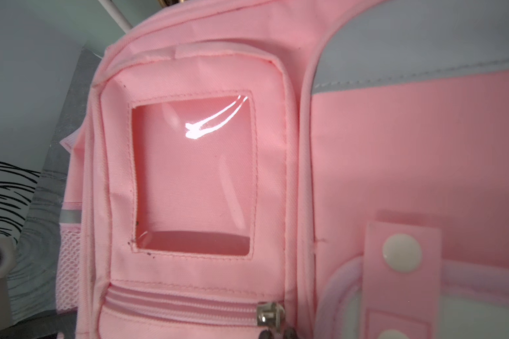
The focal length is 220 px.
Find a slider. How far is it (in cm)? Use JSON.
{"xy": [270, 312], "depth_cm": 8.8}
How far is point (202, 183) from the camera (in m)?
0.115
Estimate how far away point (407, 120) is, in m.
0.081
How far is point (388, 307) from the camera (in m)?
0.079
